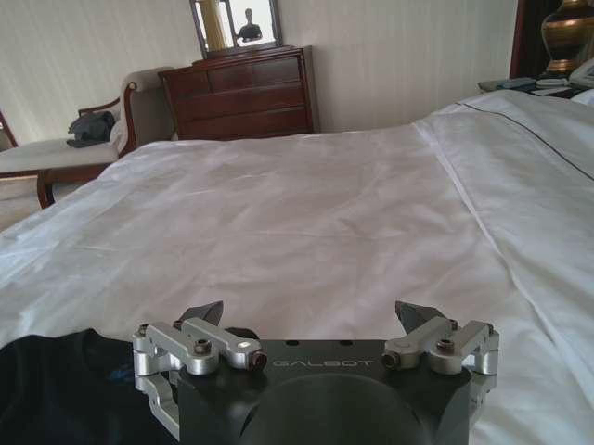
Operator: what depth is the black fabric at 91,129 at
Tell me briefly.
Robot: From the viewpoint of this photo, the black fabric at 91,129 is 3.07 metres away.
Operator: What's the actual width across the black fabric at 91,129? Tell me briefly.
Robot: The span of the black fabric at 91,129 from edge to edge is 0.37 metres.
